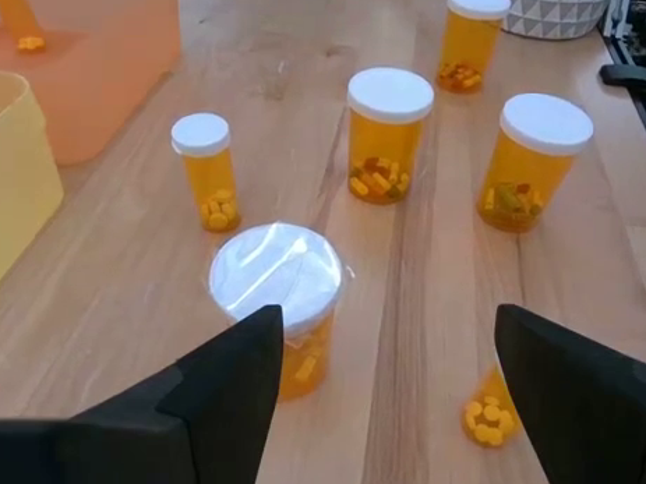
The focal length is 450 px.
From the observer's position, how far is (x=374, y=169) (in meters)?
0.255

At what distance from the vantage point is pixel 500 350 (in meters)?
0.102

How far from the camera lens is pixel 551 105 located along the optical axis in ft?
0.740

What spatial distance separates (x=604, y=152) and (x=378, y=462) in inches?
10.61

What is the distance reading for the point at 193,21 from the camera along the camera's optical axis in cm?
42.4

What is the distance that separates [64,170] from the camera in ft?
0.936

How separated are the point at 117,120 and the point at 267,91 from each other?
0.108m

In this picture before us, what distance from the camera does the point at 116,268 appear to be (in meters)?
0.236

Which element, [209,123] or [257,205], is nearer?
[209,123]

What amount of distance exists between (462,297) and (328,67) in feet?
0.780

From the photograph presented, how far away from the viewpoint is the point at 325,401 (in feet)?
0.625

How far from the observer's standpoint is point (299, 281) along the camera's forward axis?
0.151 metres

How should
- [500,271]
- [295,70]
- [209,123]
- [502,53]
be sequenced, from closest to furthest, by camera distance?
1. [209,123]
2. [500,271]
3. [295,70]
4. [502,53]

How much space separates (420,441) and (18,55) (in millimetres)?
413

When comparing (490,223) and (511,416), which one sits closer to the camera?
(511,416)

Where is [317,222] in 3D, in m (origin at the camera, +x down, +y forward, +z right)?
(-0.011, 0.259, -0.003)

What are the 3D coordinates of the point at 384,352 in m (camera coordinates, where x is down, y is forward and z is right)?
(0.051, 0.205, 0.028)

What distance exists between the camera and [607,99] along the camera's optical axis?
13.99 inches

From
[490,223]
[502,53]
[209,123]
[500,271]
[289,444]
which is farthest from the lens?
[502,53]

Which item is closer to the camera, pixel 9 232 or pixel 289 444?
pixel 289 444

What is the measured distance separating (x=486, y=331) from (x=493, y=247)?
56 millimetres

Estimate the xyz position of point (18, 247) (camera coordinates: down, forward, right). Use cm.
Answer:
(0.3, 23.9, -15.5)

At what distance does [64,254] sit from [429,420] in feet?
0.652
